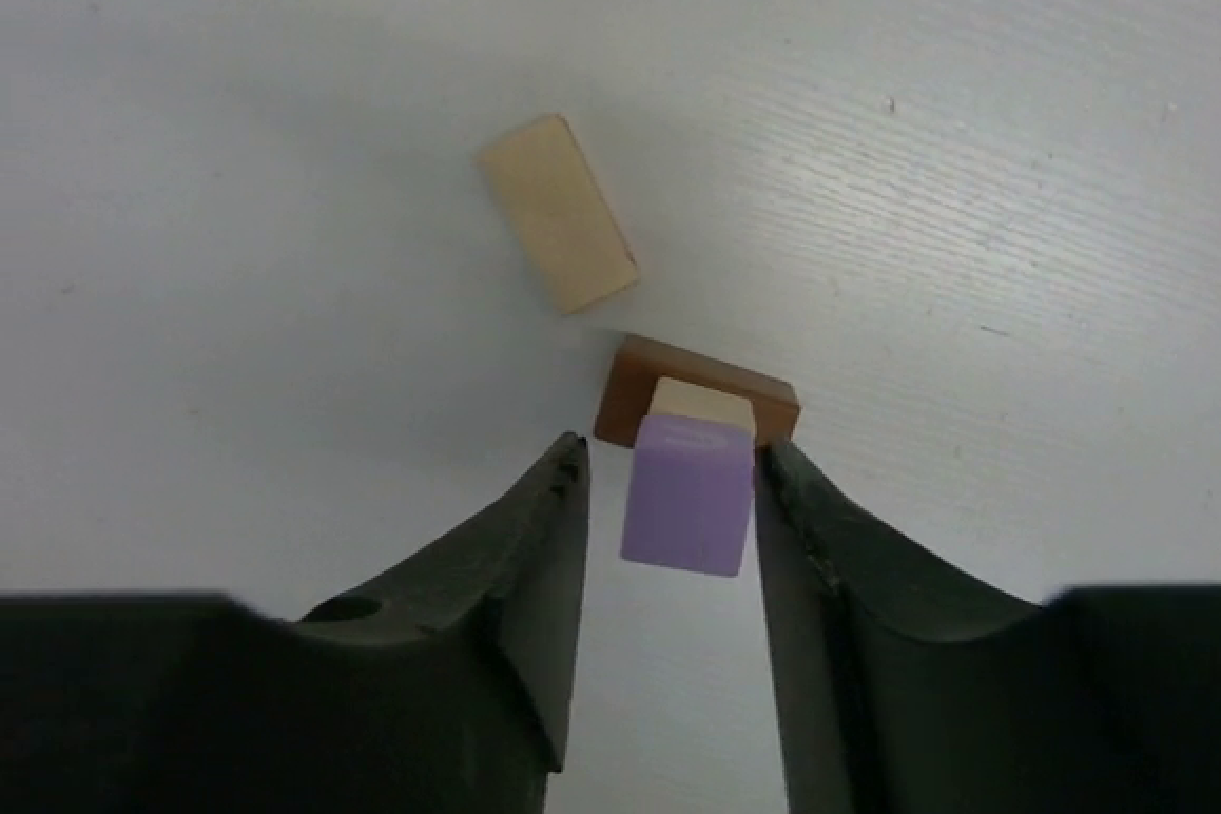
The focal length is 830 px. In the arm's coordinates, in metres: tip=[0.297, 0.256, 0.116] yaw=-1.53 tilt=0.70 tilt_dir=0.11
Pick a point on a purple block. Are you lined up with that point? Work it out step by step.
Purple block: at (688, 494)
Where the gripper would land if lowered straight down: (697, 331)
Gap right in the picture ~ 0.001 m
Gap up in the picture ~ -0.025 m
Picture right, in the arm's axes = (cos(yaw), sin(yaw)) = (cos(-1.53), sin(-1.53)) = (0.041, -0.999)
Picture up, in the arm's axes = (-sin(yaw), cos(yaw)) = (0.999, 0.041)
Move = gap right * picture right + gap up * picture up = 0.001 * (0.041, -0.999) + (-0.025) * (0.999, 0.041) = (-0.025, -0.002) m
Goal = tip + move = (0.297, 0.256) + (-0.025, -0.002) = (0.272, 0.254) m
Distance to move = sqrt((-0.025)**2 + (-0.002)**2) = 0.025 m
Lined up (within 0.02 m)? 0.025 >= 0.02, so no
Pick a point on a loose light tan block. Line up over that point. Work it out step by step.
Loose light tan block: at (555, 214)
Where the gripper would land if lowered straight down: (697, 331)
Gap right in the picture ~ -0.044 m
Gap up in the picture ~ 0.040 m
Picture right, in the arm's axes = (cos(yaw), sin(yaw)) = (cos(-1.53), sin(-1.53)) = (0.041, -0.999)
Picture up, in the arm's axes = (-sin(yaw), cos(yaw)) = (0.999, 0.041)
Move = gap right * picture right + gap up * picture up = -0.044 * (0.041, -0.999) + 0.040 * (0.999, 0.041) = (0.038, 0.046) m
Goal = tip + move = (0.297, 0.256) + (0.038, 0.046) = (0.335, 0.302) m
Distance to move = sqrt(0.038**2 + 0.046**2) = 0.060 m
Lined up already (within 0.02 m)? 0.060 >= 0.02, so no
